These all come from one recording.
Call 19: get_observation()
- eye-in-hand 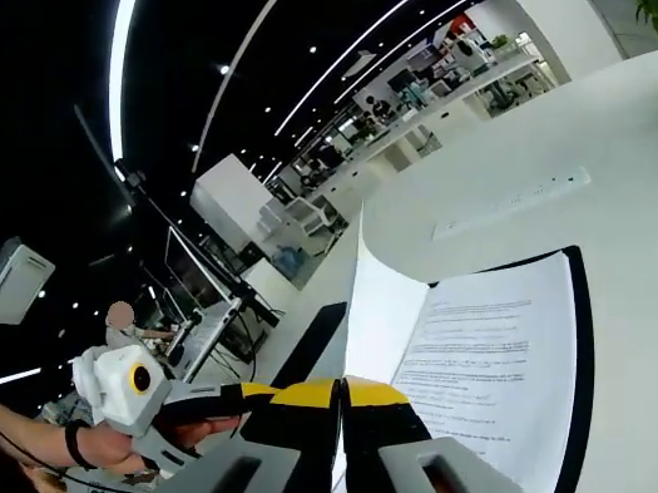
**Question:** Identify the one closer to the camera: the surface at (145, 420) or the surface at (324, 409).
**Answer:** the surface at (324, 409)

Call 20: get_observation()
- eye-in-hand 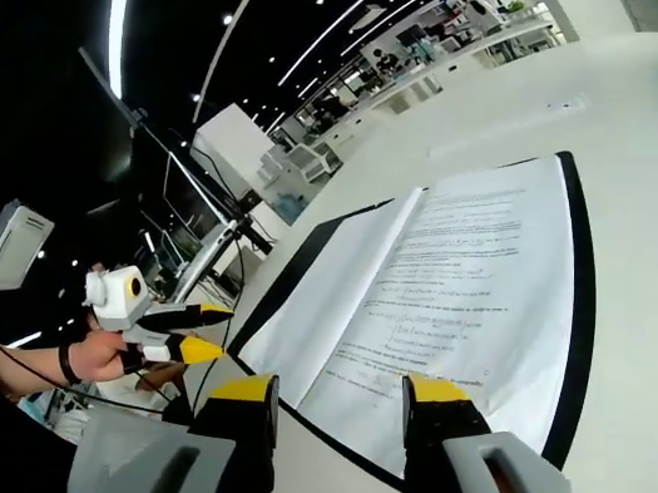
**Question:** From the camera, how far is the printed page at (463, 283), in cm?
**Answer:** 17.6 cm

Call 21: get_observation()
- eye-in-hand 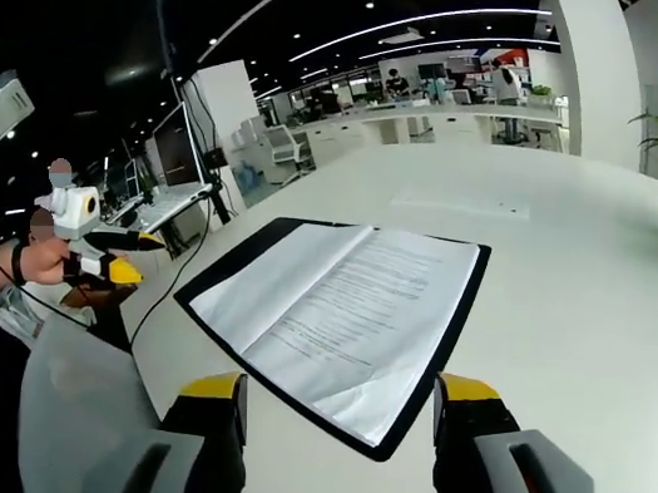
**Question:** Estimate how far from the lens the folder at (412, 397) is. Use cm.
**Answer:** 19.3 cm

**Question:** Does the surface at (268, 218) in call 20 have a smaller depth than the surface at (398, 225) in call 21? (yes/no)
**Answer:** no

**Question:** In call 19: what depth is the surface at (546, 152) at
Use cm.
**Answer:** 33.8 cm

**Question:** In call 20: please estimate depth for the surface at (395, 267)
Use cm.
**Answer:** 24.8 cm

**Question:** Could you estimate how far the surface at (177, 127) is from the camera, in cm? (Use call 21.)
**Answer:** 58.6 cm

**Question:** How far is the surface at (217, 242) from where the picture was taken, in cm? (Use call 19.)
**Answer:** 489.1 cm

